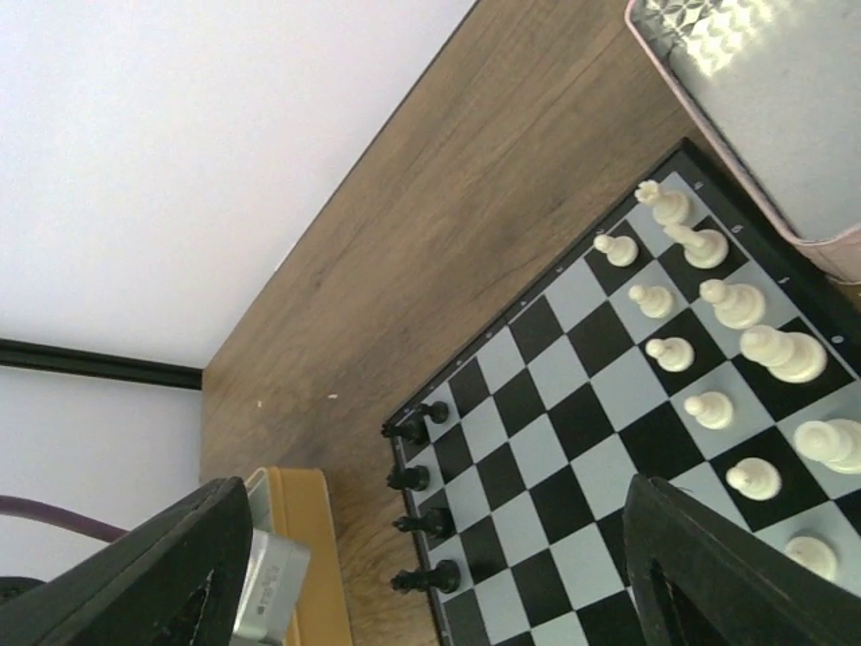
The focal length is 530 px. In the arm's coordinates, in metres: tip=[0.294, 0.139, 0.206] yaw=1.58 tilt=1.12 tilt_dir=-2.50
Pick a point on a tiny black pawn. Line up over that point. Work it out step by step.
Tiny black pawn: pixel (444, 578)
Where the gripper would land: (794, 520)
Offset right in the image ~ -0.189 m
Offset up in the image ~ -0.031 m
Image right, in the arm's axes = (cos(yaw), sin(yaw)) = (cos(1.58), sin(1.58)) = (-0.009, 1.000)
Image up, in the arm's axes = (-sin(yaw), cos(yaw)) = (-1.000, -0.009)
Move = offset right * image right + offset up * image up = -0.189 * (-0.009, 1.000) + (-0.031) * (-1.000, -0.009) = (0.033, -0.189) m
New position = tip + move = (0.294, 0.139) + (0.033, -0.189) = (0.327, -0.050) m
Distance to move = sqrt(0.033**2 + (-0.189)**2) = 0.192 m
Lined up already (within 0.02 m)? 0.192 >= 0.02, so no
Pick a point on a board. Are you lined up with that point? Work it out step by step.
Board: pixel (563, 409)
Where the gripper would land: (794, 520)
Offset right in the image ~ -0.098 m
Offset up in the image ~ 0.058 m
Image right, in the arm's axes = (cos(yaw), sin(yaw)) = (cos(1.58), sin(1.58)) = (-0.009, 1.000)
Image up, in the arm's axes = (-sin(yaw), cos(yaw)) = (-1.000, -0.009)
Move = offset right * image right + offset up * image up = -0.098 * (-0.009, 1.000) + 0.058 * (-1.000, -0.009) = (-0.057, -0.099) m
New position = tip + move = (0.294, 0.139) + (-0.057, -0.099) = (0.237, 0.040) m
Distance to move = sqrt((-0.057)**2 + (-0.099)**2) = 0.114 m
Lined up (within 0.02 m)? 0.114 >= 0.02, so no
